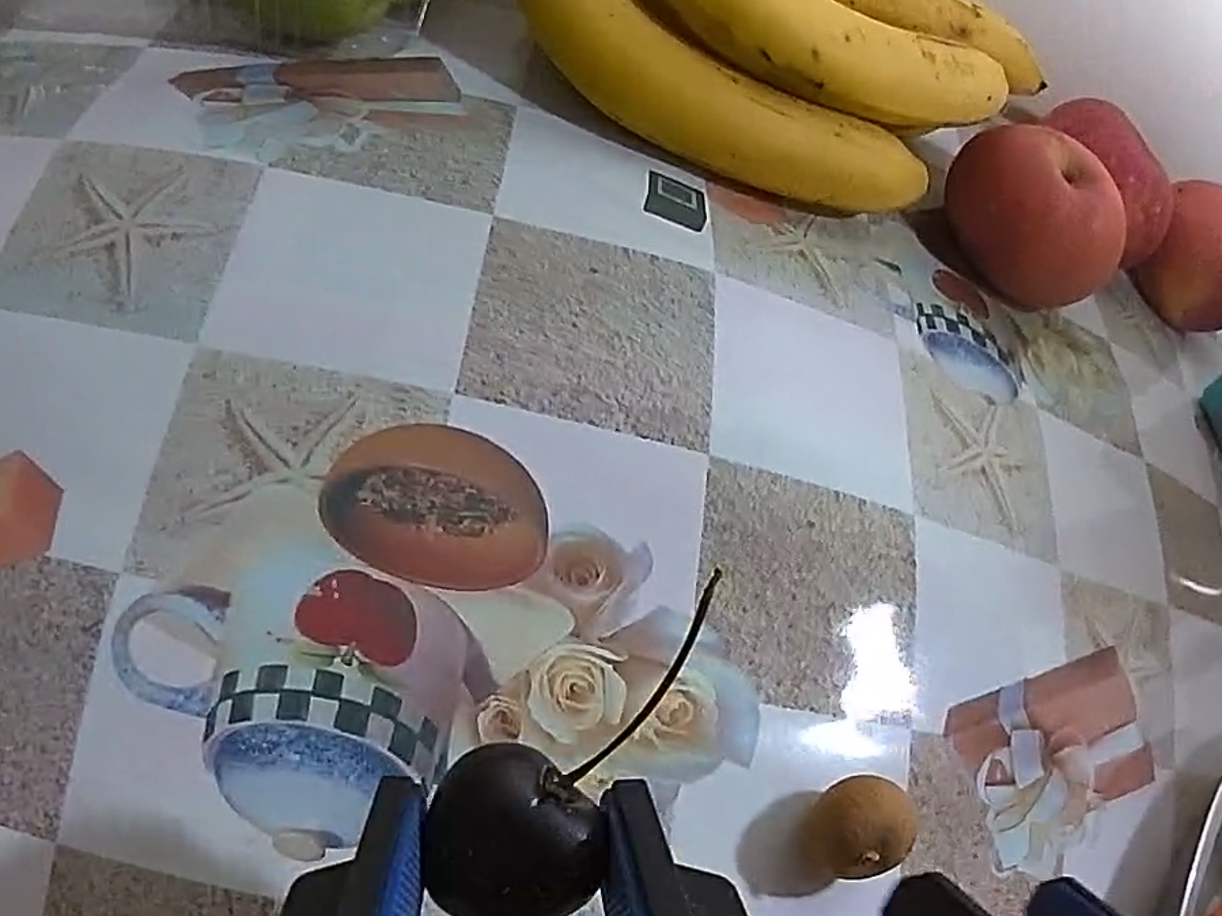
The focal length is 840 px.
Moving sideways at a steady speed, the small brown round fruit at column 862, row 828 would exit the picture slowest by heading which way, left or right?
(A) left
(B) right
A
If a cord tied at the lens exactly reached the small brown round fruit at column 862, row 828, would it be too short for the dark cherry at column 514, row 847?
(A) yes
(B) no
B
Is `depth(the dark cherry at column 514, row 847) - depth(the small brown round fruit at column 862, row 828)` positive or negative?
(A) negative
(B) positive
A
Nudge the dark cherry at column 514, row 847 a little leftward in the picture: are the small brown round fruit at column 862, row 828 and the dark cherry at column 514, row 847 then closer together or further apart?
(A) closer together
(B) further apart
B
